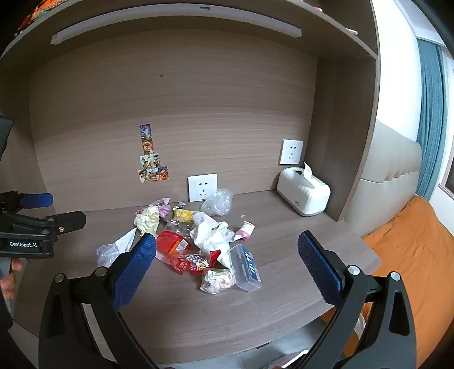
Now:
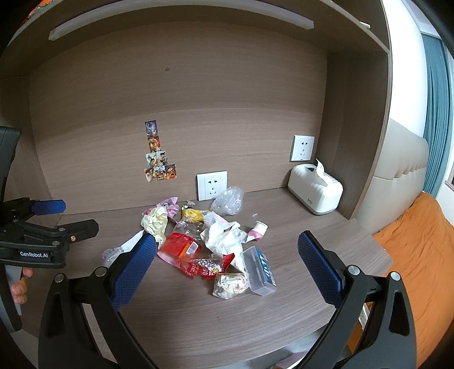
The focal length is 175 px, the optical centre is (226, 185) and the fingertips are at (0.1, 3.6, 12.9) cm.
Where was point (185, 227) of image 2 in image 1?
[176, 226]
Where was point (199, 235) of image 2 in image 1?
[188, 234]
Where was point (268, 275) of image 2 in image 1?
[253, 271]
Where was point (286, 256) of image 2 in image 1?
[273, 254]
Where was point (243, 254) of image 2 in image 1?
[230, 252]
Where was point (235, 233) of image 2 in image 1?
[223, 232]
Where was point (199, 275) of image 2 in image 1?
[187, 271]
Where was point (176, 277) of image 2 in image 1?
[166, 272]
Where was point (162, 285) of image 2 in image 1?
[153, 280]
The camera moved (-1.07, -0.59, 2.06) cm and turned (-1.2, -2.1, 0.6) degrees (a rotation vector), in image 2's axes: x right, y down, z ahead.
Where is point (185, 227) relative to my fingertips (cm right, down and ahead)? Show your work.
In image 1: (176, 226)
Lens distortion: small
With the camera's turn undone = (176, 226) rotated by (1.2, 2.1, -0.6) degrees = (183, 222)
Shift in y = 222 − 227 = -5 px, too small to triangulate
Depth ≈ 35.2 cm
Right of the camera ≈ -8.6 cm
Down from the camera ≈ 8.7 cm
From the fingertips = (right, down, depth) − fingertips = (-8.6, 8.7, 35.2) − (0.1, 3.6, 12.9) = (-8.7, 5.1, 22.3) cm
If I closed now, would that point be between the fingertips? no
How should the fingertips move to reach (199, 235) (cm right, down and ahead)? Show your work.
In image 1: (188, 234)
Lens distortion: small
With the camera's turn undone = (188, 234) rotated by (1.2, 2.1, -0.6) degrees = (195, 230)
Shift in y = 230 − 235 = -5 px, too small to triangulate
Depth ≈ 33.8 cm
Right of the camera ≈ -5.6 cm
Down from the camera ≈ 10.1 cm
From the fingertips = (right, down, depth) − fingertips = (-5.6, 10.1, 33.8) − (0.1, 3.6, 12.9) = (-5.7, 6.5, 20.9) cm
If I closed now, would that point be between the fingertips? no
